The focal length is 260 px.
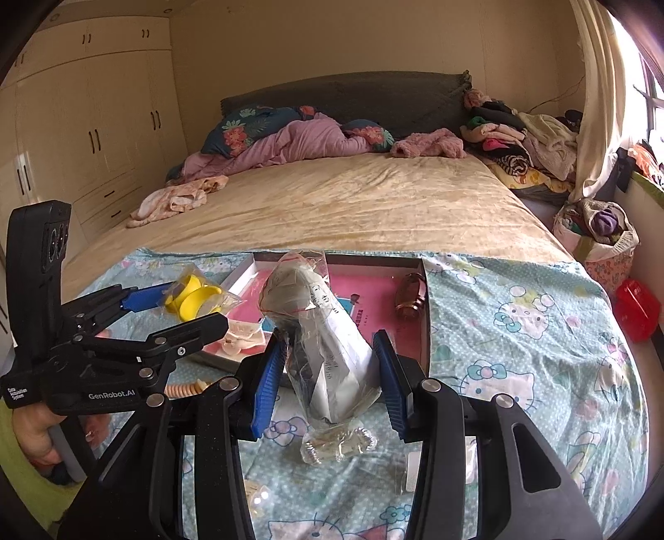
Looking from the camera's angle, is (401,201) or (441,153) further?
(441,153)

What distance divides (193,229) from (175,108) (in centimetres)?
250.7

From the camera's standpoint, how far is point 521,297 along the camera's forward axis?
0.324 m

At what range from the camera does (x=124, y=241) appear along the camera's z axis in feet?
2.537

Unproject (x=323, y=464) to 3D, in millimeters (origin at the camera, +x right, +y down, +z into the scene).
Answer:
(-5, 178, 188)

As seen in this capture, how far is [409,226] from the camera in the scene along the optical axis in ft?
1.857

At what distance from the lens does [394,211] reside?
0.639 metres

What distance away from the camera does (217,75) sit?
1828mm

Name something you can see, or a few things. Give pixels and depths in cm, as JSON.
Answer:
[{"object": "paper-stuffed bag", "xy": [324, 344], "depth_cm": 9.0}]

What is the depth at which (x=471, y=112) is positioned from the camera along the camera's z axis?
4.292 ft

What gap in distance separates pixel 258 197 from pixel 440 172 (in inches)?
29.29

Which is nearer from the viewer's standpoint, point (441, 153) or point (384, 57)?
point (441, 153)

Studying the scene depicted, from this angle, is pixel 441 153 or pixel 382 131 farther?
pixel 382 131

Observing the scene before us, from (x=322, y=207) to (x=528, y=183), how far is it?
1.294 m

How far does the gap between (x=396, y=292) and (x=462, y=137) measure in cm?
174.6

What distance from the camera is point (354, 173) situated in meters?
0.990

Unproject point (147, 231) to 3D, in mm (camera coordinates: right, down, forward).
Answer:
(-713, -159, 805)

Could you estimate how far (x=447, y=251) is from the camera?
0.455 meters
